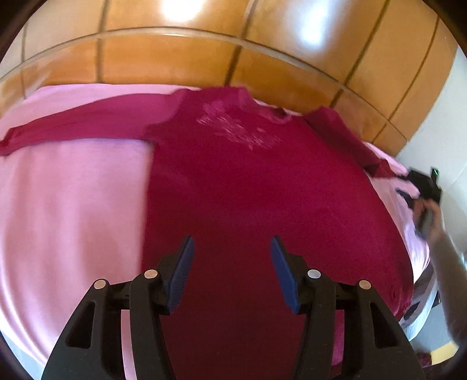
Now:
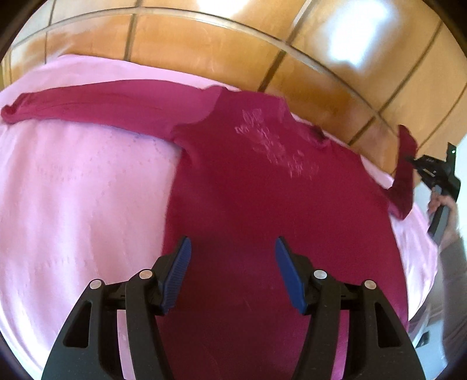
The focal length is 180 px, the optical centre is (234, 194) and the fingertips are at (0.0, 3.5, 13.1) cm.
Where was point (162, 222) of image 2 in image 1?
[144, 209]
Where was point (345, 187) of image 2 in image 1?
[311, 152]
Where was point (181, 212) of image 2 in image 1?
[160, 196]
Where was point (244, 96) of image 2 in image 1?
[204, 92]
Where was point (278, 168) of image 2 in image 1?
[240, 145]
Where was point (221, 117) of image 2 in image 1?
[186, 113]
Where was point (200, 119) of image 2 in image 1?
[167, 118]
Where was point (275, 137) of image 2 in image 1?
[236, 121]
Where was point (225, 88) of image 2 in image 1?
[188, 89]
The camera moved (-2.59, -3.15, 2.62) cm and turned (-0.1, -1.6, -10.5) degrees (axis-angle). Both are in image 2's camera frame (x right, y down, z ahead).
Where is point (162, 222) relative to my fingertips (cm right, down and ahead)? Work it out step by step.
Match in image 1: (144, 209)
Lens distortion: too large to triangulate
Estimated depth: about 13.6 cm
Right of the camera: about -5.8 cm
Down from the camera: about 2.3 cm
From the fingertips = (right, down, depth) - fingertips = (-5.8, 2.3, 13.6) - (0.0, 3.5, 13.1) = (-5.8, -1.2, 0.5) cm
Between the fingers? no
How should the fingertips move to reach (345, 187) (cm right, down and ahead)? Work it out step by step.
Match in image 1: (311, 152)
Lens distortion: too large to triangulate
Estimated depth: about 25.1 cm
Right of the camera: about 17.8 cm
Down from the camera: about -1.2 cm
From the fingertips = (right, down, depth) - fingertips = (17.8, -1.2, 25.1) - (0.0, 3.5, 13.1) = (17.8, -4.7, 12.0) cm
Between the fingers? no
